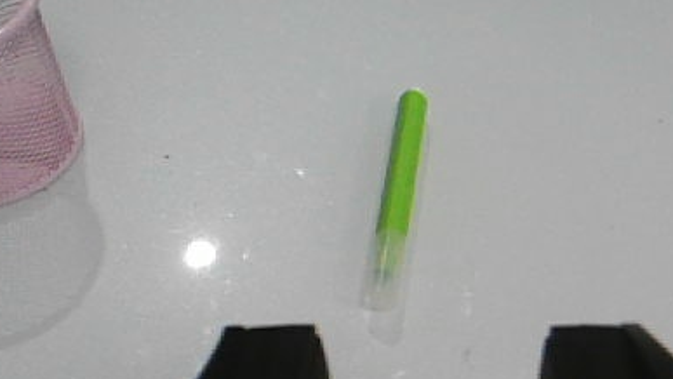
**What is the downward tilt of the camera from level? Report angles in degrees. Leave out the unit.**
53

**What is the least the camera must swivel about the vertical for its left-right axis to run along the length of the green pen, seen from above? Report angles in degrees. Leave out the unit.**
80

